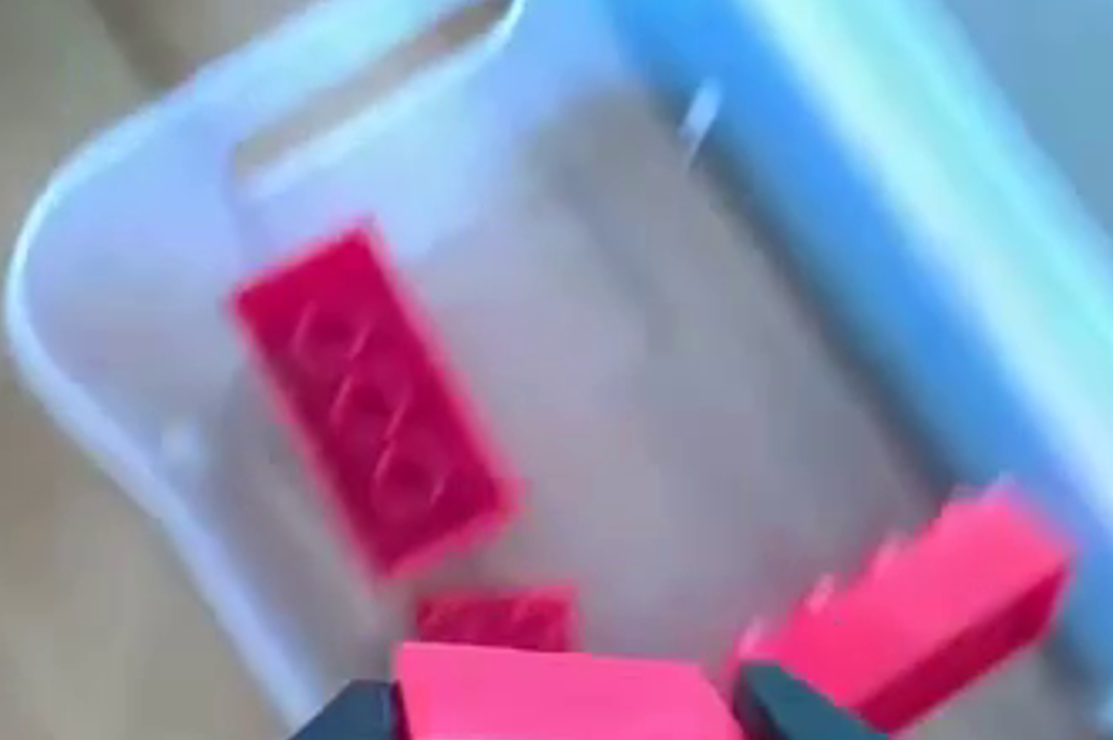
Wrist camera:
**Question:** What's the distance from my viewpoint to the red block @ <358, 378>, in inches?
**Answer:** The range from the camera to the red block @ <358, 378> is 8.1 inches.

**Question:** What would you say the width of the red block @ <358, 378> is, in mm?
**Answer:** The red block @ <358, 378> measures 31 millimetres across.

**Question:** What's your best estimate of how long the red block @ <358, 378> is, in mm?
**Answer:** From one end to the other, the red block @ <358, 378> is roughly 63 millimetres.

